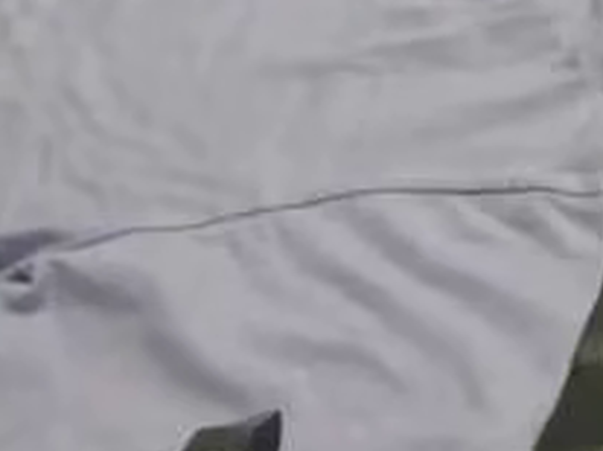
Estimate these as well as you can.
how far away is the point at (1, 155) from the camera in this shot
Report lengths in inches. Answer: 15.1 in.
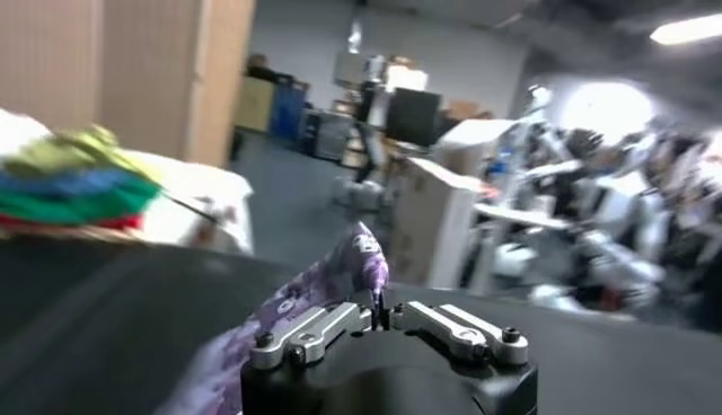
how far away is the point at (20, 98) from the camera in this shot
Report lengths in inches. Answer: 67.6 in.
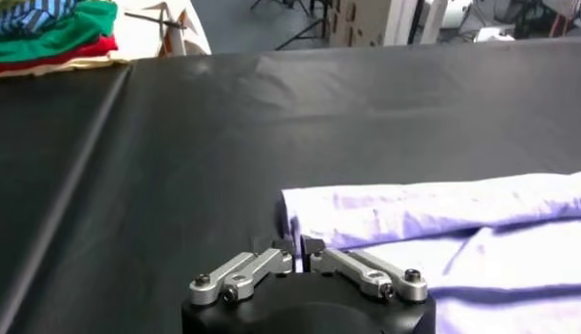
how far away is the point at (35, 211) from the camera in this shot
Report lengths in inches. Answer: 12.0 in.
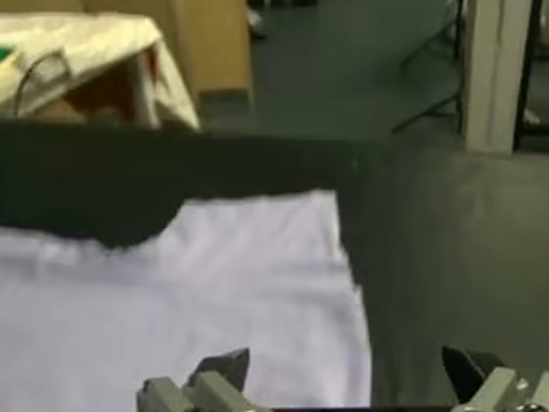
how far away is the point at (211, 44) from the camera in this shot
Report lengths in inches. Answer: 105.9 in.
